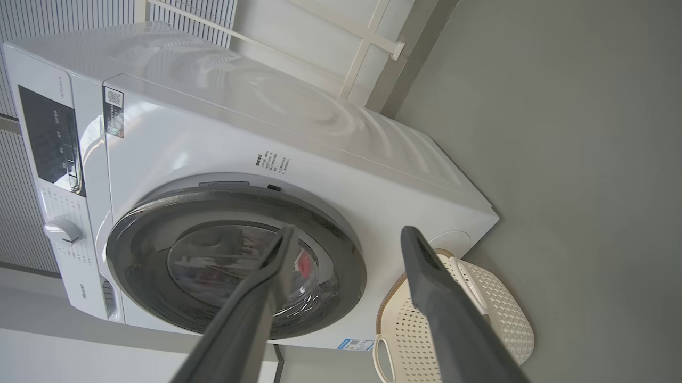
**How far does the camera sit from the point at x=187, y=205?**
Looks like 38.6 cm.

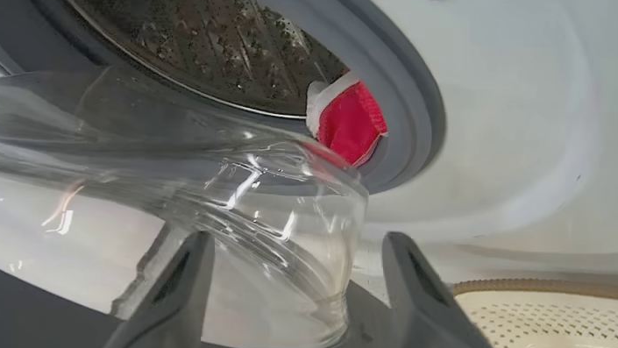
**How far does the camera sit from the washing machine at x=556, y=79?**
Looks like 19.5 cm.

